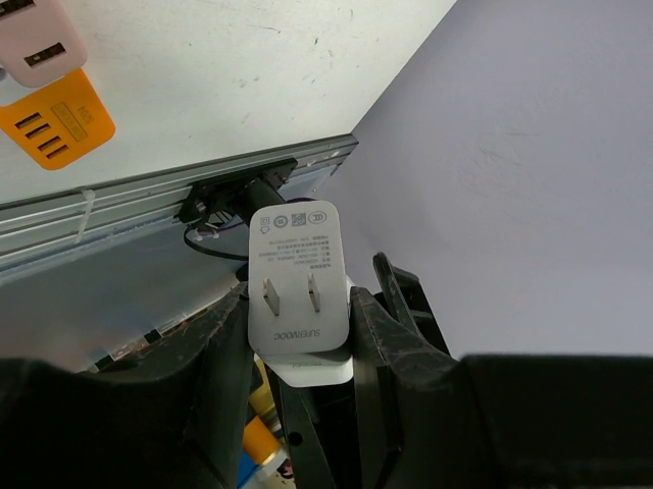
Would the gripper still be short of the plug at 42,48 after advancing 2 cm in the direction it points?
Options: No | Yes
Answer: Yes
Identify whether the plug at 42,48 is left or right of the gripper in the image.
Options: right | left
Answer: left
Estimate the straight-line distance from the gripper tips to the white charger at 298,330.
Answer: 2.7 cm
